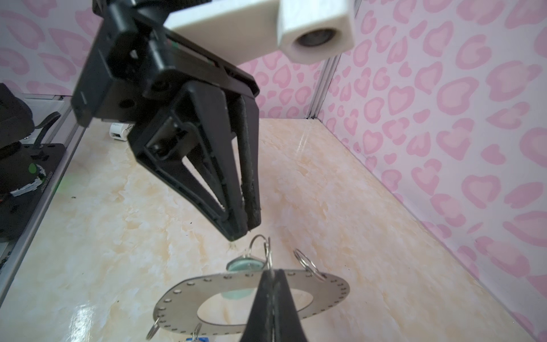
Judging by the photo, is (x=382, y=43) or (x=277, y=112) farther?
(x=277, y=112)

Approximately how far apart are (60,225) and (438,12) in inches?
32.14

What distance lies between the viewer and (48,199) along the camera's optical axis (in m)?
0.305

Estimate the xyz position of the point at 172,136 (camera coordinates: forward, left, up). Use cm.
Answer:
(11.5, 6.0, 2.0)

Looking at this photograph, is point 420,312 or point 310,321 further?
point 420,312

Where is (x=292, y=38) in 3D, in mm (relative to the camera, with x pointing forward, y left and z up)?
(89, -10, 58)

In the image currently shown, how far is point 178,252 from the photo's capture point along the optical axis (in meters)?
0.293

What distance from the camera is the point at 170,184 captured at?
0.383 ft

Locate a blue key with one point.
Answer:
(203, 339)

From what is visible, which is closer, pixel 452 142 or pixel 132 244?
pixel 132 244

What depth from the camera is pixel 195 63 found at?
97mm

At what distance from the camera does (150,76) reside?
0.272 feet

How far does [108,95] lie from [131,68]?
0.017 meters

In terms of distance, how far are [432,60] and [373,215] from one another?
366 millimetres

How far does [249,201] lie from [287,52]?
83mm

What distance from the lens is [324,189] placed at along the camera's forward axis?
18.76 inches

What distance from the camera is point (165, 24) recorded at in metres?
0.096

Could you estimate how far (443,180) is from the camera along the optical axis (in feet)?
1.463
